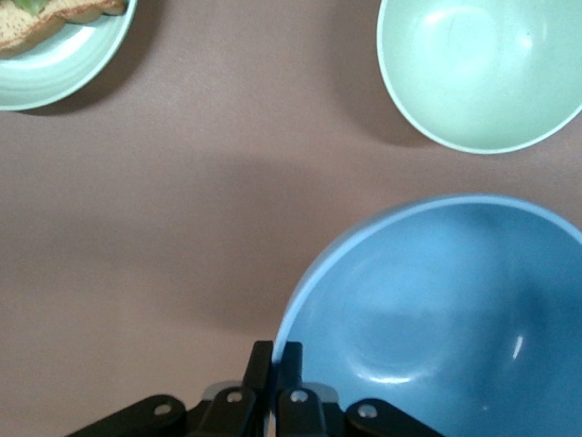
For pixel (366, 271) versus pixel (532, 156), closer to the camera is pixel (366, 271).
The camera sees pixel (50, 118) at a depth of 12.1 inches.
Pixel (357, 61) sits 11.3 inches from the camera.
